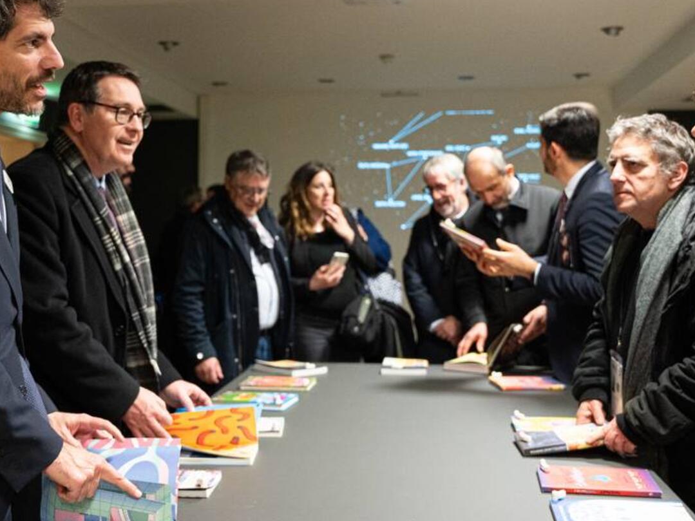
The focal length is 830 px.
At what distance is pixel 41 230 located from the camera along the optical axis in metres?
1.95

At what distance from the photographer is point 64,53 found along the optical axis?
5.25 metres

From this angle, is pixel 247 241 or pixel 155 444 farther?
pixel 247 241

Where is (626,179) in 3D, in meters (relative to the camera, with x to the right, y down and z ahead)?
(0.69, -0.20, 2.07)

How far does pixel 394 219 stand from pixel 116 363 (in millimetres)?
6191

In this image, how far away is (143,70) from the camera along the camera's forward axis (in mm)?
6540

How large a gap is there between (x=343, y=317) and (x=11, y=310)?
2417mm

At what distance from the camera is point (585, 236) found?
8.77ft

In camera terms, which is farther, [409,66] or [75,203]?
[409,66]

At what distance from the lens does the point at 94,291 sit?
2090 millimetres

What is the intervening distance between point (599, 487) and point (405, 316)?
263 cm

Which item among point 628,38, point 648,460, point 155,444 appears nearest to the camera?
point 155,444

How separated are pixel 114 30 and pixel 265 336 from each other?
9.32ft

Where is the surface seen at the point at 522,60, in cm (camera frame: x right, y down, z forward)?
(137, -157, 652)

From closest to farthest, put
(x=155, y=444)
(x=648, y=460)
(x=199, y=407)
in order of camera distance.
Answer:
(x=155, y=444) < (x=648, y=460) < (x=199, y=407)

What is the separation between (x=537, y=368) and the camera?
9.88ft

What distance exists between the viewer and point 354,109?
8155 millimetres

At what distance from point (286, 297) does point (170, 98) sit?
166 inches

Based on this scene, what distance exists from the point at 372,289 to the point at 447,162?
0.71 meters

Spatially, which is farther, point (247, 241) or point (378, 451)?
point (247, 241)

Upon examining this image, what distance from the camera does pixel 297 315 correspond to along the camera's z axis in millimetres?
3818

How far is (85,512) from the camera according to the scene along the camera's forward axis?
1.36 metres

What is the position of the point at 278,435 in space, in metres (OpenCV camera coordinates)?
(-0.17, 0.43, 2.05)
